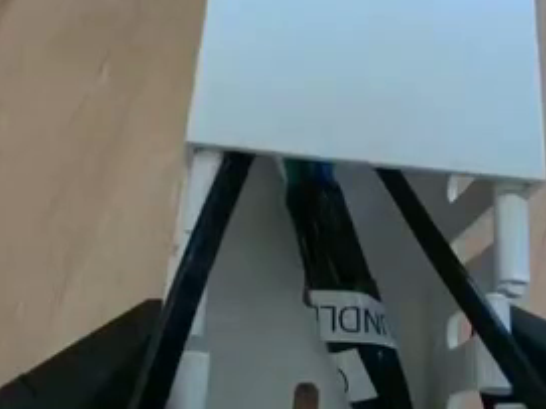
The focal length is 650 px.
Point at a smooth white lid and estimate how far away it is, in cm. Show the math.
Pixel: (371, 1)
Endpoints: (206, 21), (534, 21)
Apparent size = 534 - 206 = 328 px
Actual size ≈ 4.7 cm
Distance = focal length * actual size / apparent size = 650 * 4.7 / 328 = 9.3 cm
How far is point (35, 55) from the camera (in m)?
0.15
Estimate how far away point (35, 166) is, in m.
0.15
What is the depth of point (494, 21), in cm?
9.2
